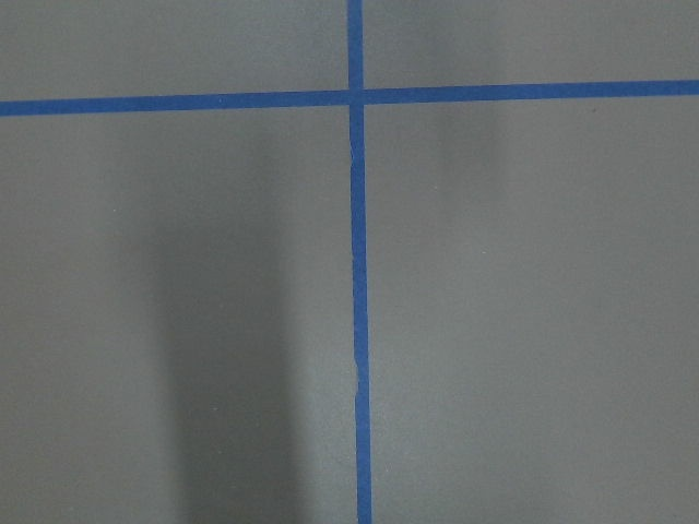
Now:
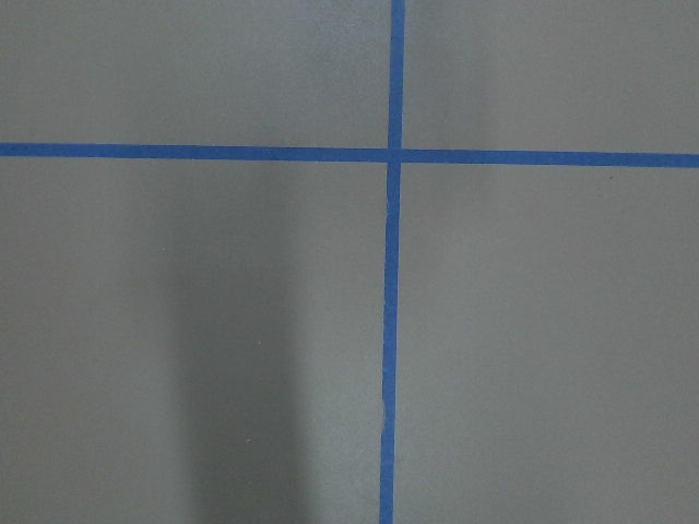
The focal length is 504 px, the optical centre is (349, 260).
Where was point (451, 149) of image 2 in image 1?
[418, 86]
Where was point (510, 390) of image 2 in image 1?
[491, 344]
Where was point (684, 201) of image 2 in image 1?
[674, 132]
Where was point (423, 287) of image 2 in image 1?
[394, 239]
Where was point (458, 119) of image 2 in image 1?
[424, 53]
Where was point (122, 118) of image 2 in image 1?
[61, 70]
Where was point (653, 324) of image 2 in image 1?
[643, 268]
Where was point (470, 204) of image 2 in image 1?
[441, 147]
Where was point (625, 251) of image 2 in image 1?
[611, 190]
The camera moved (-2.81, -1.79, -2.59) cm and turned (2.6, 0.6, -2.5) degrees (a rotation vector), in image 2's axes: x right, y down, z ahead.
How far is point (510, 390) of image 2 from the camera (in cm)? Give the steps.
Match in image 1: (491, 344)
Lens distortion: small
With the camera's turn undone = (491, 344) rotated by (-2.6, -0.6, 2.5) degrees = (482, 373)
Parallax in x = 482 - 510 = -28 px
Pixels from centre = 482 - 349 = 133 px
Depth = (focal length × move right - pixels from centre × move ahead) / parallax = (504 × (-2.81) - 133 × (-2.59)) / (-28) = (-1416.24 - (-344.47)) / (-28) = -1071.77 / (-28) = 38.3 cm
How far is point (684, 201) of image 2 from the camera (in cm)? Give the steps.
Match in image 1: (674, 132)
Lens distortion: small
With the camera's turn undone = (674, 132) rotated by (-2.6, -0.6, 2.5) degrees = (668, 171)
Parallax in y = 171 - 201 = -30 px
Pixels from centre = 171 - 260 = -89 px
Depth = (focal length × move down - pixels from centre × move ahead) / parallax = (504 × (-1.79) - (-89) × (-2.59)) / (-30) = (-902.16 - 230.51) / (-30) = -1132.67 / (-30) = 37.8 cm
